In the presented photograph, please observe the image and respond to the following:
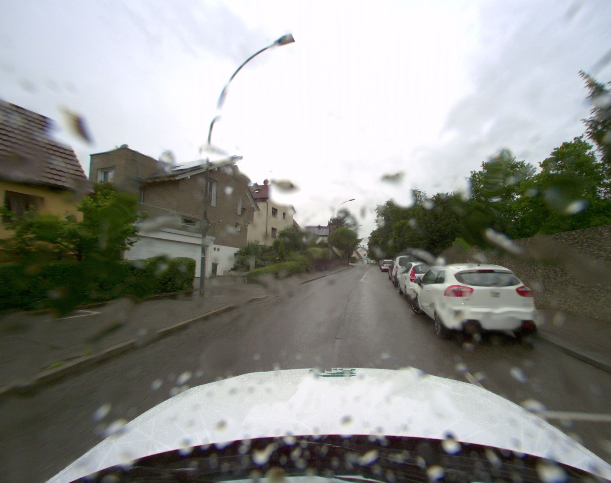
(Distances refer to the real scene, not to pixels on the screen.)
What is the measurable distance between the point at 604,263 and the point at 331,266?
4008cm

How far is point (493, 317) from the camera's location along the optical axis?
4.84 m

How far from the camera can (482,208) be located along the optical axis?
105 ft

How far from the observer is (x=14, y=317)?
7.94 metres

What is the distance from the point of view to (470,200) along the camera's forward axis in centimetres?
3432

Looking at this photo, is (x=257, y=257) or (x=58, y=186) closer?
(x=58, y=186)

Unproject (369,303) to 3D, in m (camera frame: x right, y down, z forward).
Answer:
(2.32, 2.20, 10.13)

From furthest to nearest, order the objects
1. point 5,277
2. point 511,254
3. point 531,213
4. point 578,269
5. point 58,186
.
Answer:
point 531,213, point 58,186, point 511,254, point 5,277, point 578,269

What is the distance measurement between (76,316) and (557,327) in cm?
1108

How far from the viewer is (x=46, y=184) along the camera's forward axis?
451 inches

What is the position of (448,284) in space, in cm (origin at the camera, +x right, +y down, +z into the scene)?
(279, 81, 540)

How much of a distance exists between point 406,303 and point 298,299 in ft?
13.5

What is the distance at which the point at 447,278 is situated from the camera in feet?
18.2

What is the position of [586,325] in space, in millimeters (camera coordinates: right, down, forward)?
(6184, 1817, 5805)

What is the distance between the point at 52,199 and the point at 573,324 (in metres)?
17.0

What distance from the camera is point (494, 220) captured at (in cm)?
3236

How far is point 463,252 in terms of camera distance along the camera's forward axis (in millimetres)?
16899

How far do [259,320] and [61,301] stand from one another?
20.1ft

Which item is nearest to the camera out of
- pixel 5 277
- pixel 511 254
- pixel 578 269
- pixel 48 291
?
pixel 578 269

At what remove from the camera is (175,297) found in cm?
1205

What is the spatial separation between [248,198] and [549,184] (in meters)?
25.1

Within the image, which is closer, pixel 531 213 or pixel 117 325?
pixel 117 325

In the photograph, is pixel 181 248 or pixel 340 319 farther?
pixel 181 248
